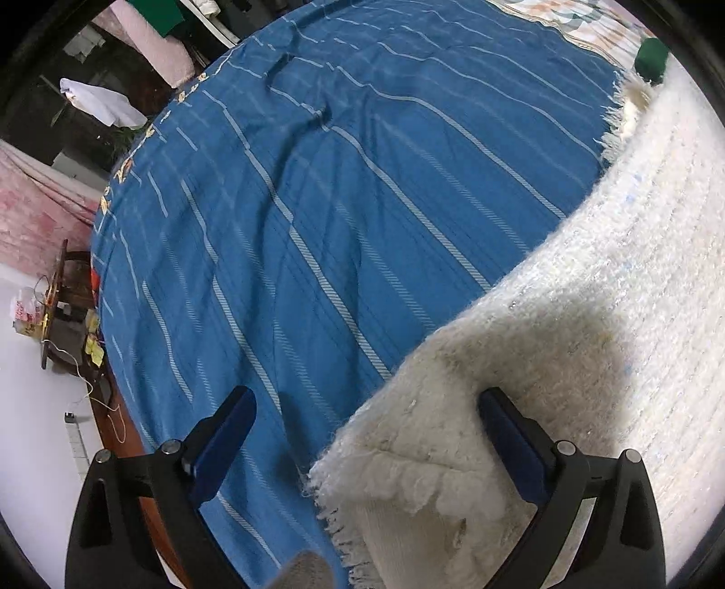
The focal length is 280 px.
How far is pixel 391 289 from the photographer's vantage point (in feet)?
0.426

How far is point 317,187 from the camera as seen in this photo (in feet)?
0.511

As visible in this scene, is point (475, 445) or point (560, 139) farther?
point (560, 139)

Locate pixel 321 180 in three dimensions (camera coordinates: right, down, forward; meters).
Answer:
(-0.025, -0.077, 0.156)

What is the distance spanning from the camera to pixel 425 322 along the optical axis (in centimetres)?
12.1

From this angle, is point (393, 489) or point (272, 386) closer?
point (393, 489)

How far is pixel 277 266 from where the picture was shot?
0.149 meters

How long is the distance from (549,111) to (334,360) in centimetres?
22.1

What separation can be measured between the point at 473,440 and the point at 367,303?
0.077 meters

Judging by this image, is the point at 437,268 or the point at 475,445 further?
the point at 437,268

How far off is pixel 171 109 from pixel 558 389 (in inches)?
23.74

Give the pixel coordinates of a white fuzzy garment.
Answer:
(589,295)

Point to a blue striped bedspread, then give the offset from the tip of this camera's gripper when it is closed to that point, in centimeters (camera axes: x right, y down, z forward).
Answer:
(340,181), offset (-1.3, -10.8, 2.2)

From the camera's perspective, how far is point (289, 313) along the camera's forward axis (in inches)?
5.51

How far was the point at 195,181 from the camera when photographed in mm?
197

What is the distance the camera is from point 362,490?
0.095 m

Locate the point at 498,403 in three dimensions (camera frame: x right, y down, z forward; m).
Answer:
(0.050, 0.036, 0.089)

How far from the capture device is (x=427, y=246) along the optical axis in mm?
130

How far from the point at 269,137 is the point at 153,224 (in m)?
0.142

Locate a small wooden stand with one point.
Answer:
(64, 299)

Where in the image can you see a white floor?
[32,408]
